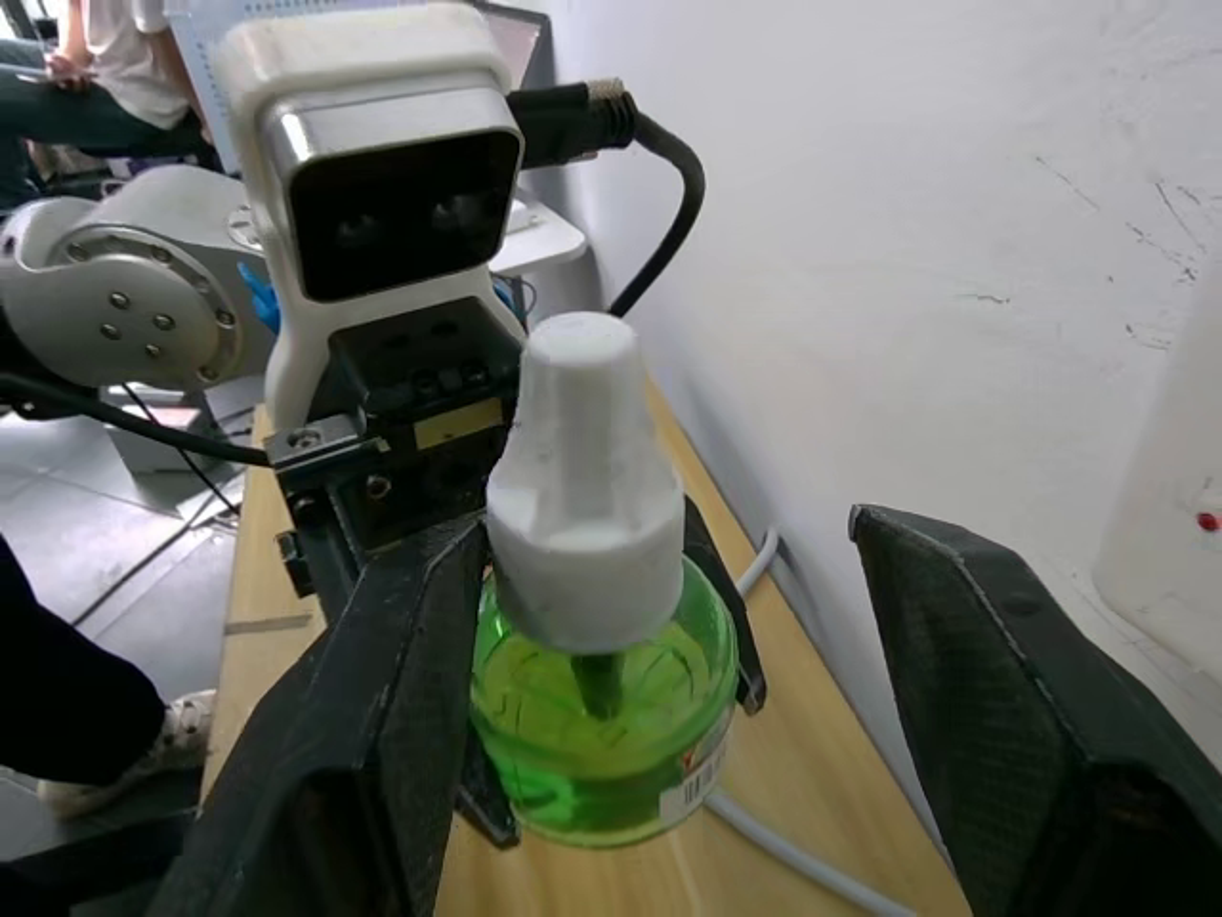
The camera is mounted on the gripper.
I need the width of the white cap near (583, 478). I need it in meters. Somewhere near 0.025 m.
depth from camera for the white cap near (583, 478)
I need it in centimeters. Its depth is about 9.1 cm.
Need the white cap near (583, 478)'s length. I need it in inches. It measures roughly 1.8 in.
